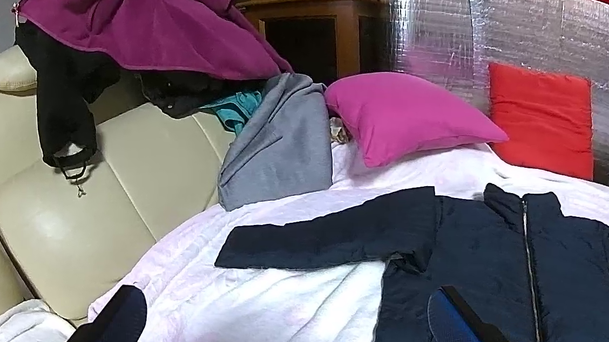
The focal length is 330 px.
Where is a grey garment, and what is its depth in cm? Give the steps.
Position in the image: (278, 157)
Endpoints: (230, 145), (329, 132)
Size in the image = √((329 - 230)² + (145 - 132)²) = 100 px
True size ≈ 24.3 cm
Distance = focal length · true size / size in the image = 330 · 24.3 / 100 = 80.2 cm
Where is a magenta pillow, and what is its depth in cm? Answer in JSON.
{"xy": [394, 115], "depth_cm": 68.7}
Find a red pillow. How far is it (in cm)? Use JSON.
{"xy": [545, 110], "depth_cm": 81.0}
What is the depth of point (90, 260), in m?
0.499
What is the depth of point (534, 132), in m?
0.808
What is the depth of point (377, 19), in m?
1.075
